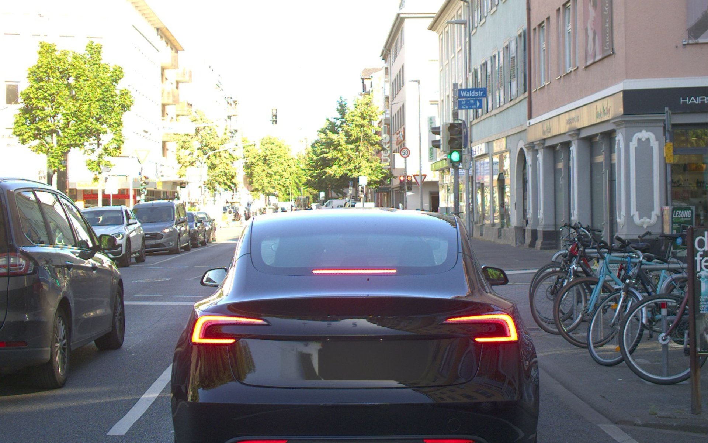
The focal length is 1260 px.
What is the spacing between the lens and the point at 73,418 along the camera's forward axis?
8942 mm

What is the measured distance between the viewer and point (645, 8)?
27126 mm

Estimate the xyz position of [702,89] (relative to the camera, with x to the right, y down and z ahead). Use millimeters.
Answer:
(7419, -2671, 26699)

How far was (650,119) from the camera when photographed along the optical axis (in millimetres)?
27008

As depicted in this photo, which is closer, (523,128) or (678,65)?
(678,65)

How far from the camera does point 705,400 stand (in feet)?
27.8

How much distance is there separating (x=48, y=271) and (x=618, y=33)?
2144 centimetres

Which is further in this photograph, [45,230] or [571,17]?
[571,17]

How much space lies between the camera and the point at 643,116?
88.8 feet

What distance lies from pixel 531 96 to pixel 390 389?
3666 centimetres

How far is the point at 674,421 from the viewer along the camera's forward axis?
8.55 m

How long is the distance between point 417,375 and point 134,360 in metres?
6.93

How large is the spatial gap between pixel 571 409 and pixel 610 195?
23645mm

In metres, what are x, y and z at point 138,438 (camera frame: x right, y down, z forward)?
(-1.37, 1.41, 8.10)

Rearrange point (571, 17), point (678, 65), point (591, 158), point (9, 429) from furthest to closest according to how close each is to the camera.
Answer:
point (571, 17) → point (591, 158) → point (678, 65) → point (9, 429)

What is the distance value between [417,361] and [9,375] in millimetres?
4731

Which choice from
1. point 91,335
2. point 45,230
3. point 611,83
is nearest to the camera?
point 45,230

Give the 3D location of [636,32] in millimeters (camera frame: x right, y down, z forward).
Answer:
(6153, -3952, 27321)

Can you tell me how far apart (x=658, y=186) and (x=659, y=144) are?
879 mm

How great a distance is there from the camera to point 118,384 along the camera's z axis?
35.1 feet

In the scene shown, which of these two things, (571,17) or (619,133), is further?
(571,17)

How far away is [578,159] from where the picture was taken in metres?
35.1

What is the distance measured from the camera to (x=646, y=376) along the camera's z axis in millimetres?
10028
